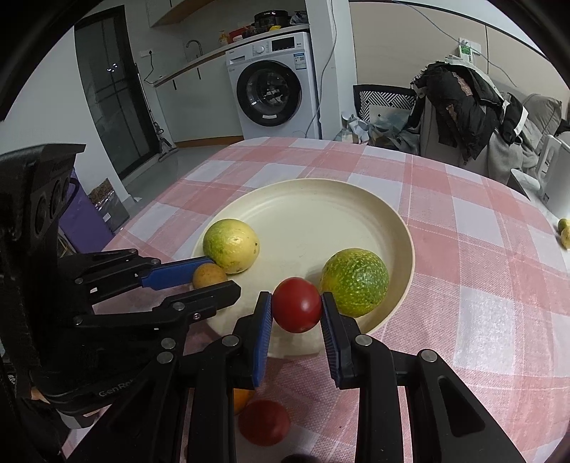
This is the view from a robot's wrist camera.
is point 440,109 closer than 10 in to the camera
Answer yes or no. No.
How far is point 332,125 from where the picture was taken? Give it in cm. 120 cm.
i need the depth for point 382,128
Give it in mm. 1268 mm.
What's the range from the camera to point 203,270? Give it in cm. 15 cm.
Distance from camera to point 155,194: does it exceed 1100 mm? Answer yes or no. Yes.
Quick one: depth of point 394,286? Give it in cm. 15 cm.
